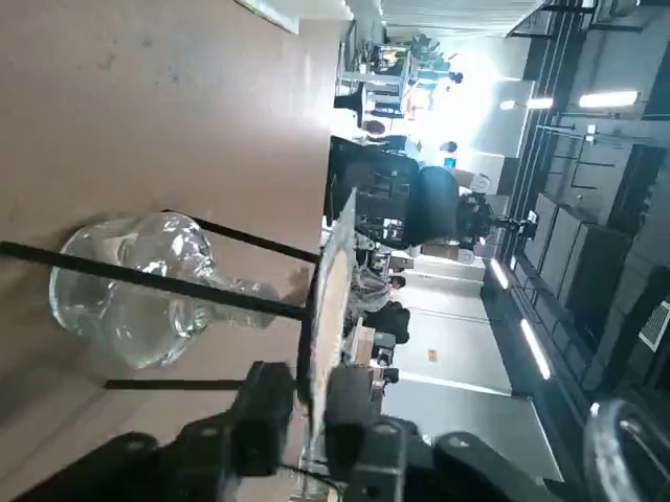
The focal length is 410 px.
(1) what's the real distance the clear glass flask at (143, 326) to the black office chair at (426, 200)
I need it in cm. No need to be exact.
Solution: 170 cm.
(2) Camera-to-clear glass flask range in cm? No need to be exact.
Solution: 19 cm.
